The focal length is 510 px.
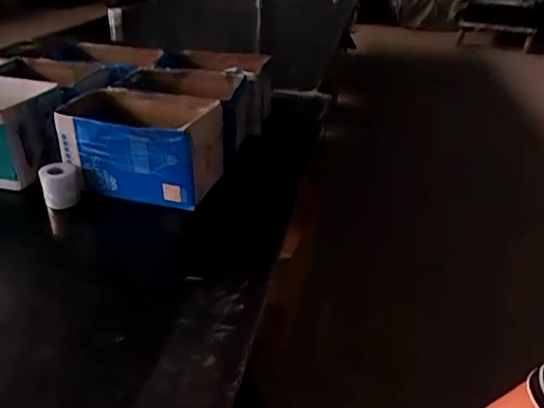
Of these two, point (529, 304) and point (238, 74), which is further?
point (529, 304)

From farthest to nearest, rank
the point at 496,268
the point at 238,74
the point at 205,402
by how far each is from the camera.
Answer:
the point at 496,268 > the point at 238,74 > the point at 205,402

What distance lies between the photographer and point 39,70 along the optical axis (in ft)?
3.85

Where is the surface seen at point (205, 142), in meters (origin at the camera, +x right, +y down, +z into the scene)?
(-0.115, -0.107, 0.879)

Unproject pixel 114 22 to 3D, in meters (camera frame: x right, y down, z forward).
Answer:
(-0.650, -0.751, 2.088)

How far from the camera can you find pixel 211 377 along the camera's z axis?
0.59 meters

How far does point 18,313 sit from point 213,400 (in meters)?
0.30

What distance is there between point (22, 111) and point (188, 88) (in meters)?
0.36

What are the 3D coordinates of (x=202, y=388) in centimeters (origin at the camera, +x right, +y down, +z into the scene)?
(-7.9, 21.0, 57.6)

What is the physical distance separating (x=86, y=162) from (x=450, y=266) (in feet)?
3.10

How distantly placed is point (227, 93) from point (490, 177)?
2.437ft

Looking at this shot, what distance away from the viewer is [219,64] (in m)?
1.20

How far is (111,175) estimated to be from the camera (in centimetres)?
91.3

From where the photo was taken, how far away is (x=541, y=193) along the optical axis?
59.71 inches

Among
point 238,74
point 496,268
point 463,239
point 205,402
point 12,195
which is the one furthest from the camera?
point 496,268

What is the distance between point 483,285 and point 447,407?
1.156 ft

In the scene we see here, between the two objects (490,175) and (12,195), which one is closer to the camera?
(12,195)

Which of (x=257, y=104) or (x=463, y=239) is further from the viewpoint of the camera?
(x=463, y=239)

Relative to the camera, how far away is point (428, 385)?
4.357 feet

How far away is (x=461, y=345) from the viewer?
1.43m

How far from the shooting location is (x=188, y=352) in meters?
0.63

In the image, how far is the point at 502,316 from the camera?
1.47 meters

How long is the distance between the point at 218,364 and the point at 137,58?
0.86m
